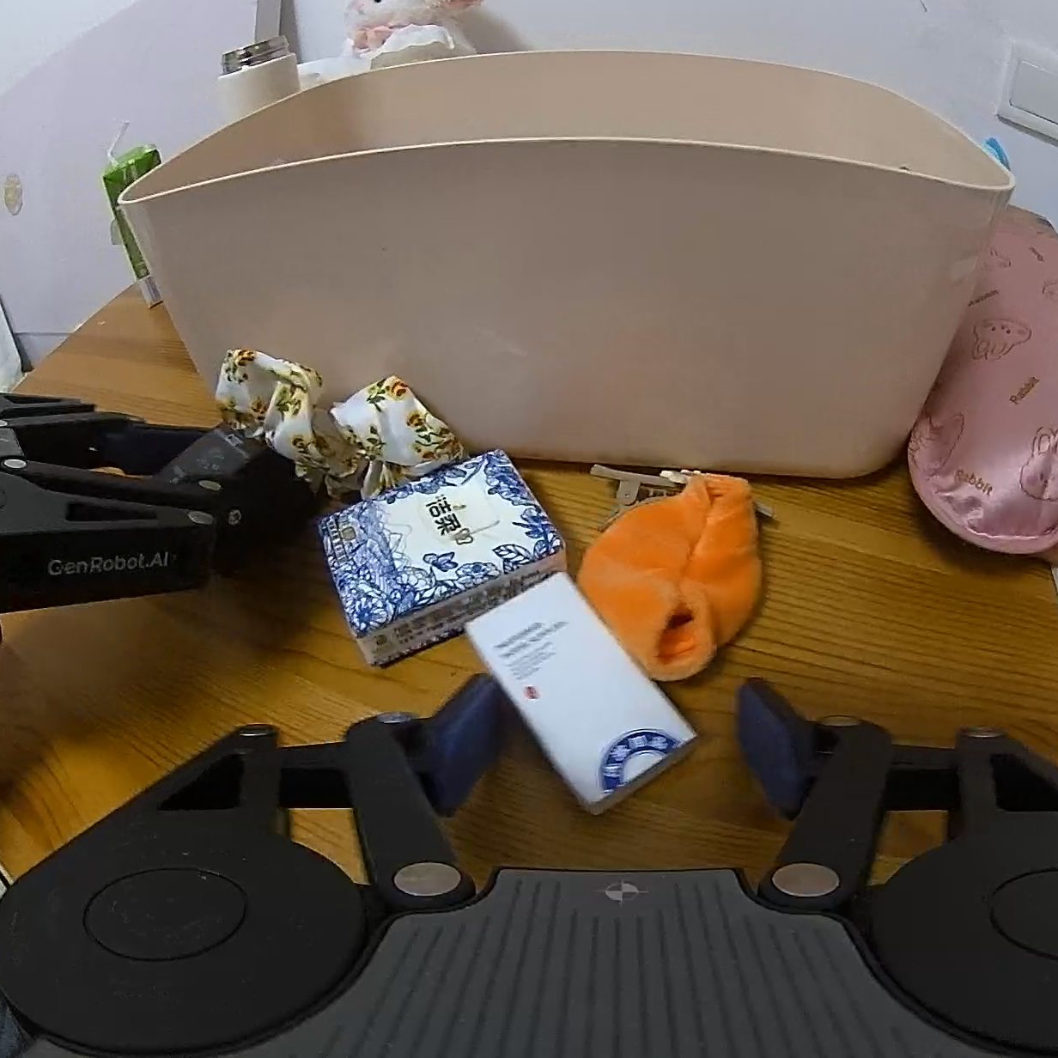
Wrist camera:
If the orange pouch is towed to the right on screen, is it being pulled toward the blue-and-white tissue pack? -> no
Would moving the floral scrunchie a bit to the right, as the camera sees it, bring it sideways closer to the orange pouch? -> yes
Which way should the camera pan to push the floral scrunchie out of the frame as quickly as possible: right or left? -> right
